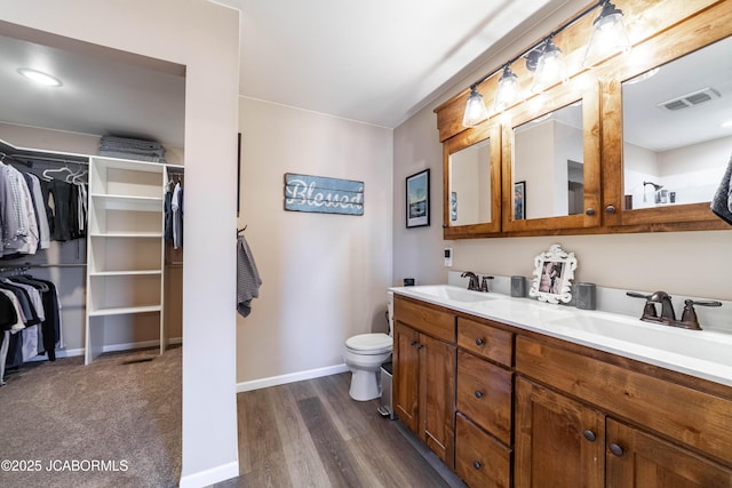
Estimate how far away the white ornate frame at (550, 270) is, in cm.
143.8
